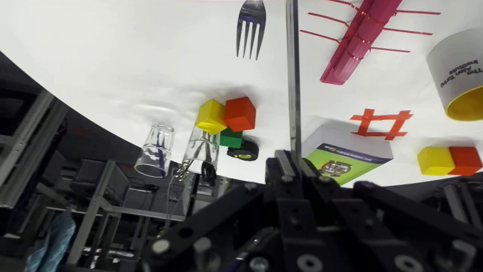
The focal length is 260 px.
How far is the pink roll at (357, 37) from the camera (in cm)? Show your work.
Physical size: about 4.2 cm
Endpoints: (346, 30), (371, 47)
Size in the image = sqrt((371 - 346)^2 + (47 - 30)^2) = 30 px
Depth = focal length * physical size / size in the image = 260 * 4.2 / 30 = 36.4 cm
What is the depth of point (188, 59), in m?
0.457
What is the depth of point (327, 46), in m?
0.399
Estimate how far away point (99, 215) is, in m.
3.257
